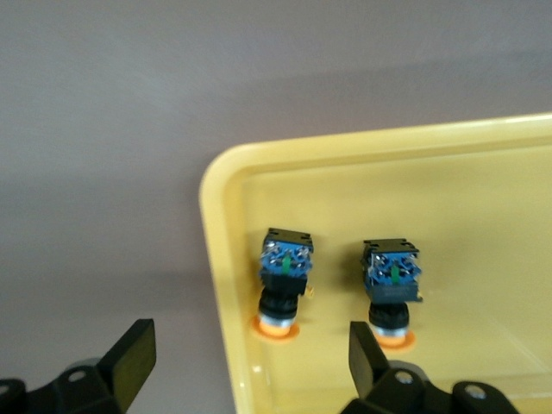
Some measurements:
What move do the gripper fingers need, in their own frame, to reach the yellow tray near x=226, y=185, in centimeters? Roughly is fine. 2 cm to the left; 7 cm up; 6 cm forward
